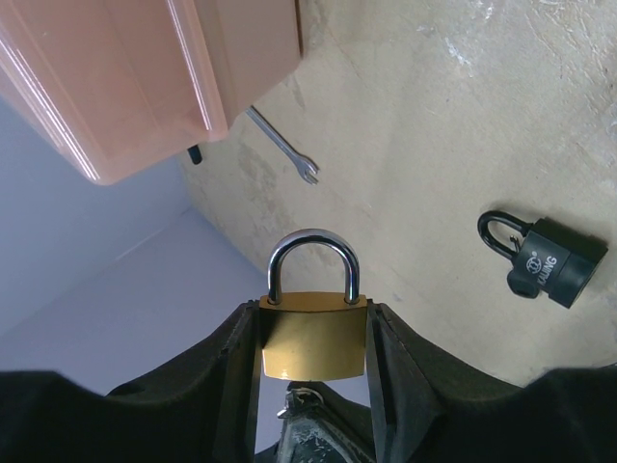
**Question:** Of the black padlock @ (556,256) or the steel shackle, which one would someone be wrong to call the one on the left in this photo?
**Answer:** the black padlock

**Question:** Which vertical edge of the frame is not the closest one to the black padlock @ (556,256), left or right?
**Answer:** left

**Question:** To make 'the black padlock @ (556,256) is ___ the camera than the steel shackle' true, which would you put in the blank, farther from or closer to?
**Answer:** farther from

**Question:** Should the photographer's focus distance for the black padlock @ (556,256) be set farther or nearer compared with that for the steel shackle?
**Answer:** farther

